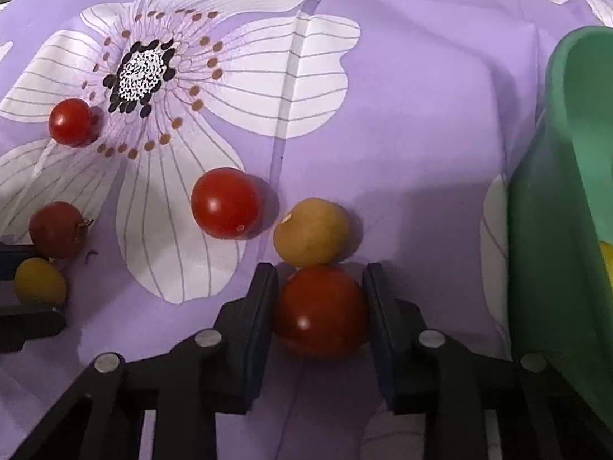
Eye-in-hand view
### Give me the width of the yellow-green fruit located at (x=313, y=235), please.
A. 59 millimeters B. 28 millimeters
B

### How much distance separates the camera from the red tomato located at (x=226, y=204)?
A. 251 millimeters B. 59 millimeters C. 122 millimeters
C

